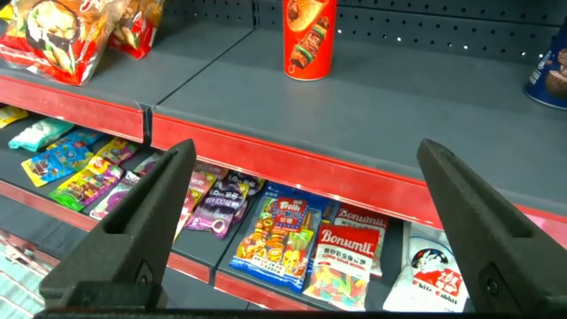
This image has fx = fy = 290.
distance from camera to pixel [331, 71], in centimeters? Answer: Approximately 40.7 centimeters.
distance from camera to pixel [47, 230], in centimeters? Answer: Approximately 114.7 centimeters.
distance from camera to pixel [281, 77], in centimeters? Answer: Approximately 39.6 centimeters.
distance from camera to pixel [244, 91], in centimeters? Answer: Approximately 36.7 centimeters.
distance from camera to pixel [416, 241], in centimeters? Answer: Approximately 60.9 centimeters.
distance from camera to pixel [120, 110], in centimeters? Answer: Approximately 35.0 centimeters.
